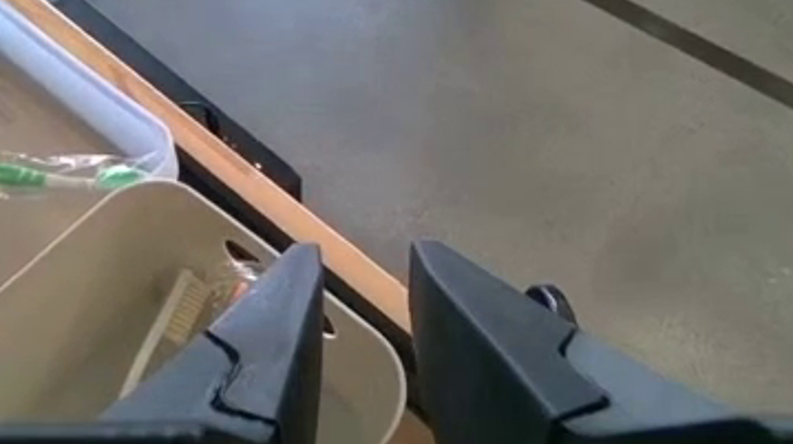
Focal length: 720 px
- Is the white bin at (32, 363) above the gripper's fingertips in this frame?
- No.
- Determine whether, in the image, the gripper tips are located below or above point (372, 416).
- Above.
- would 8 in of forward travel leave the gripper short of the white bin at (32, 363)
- No.
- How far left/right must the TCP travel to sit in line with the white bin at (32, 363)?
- Left 4.9 in.
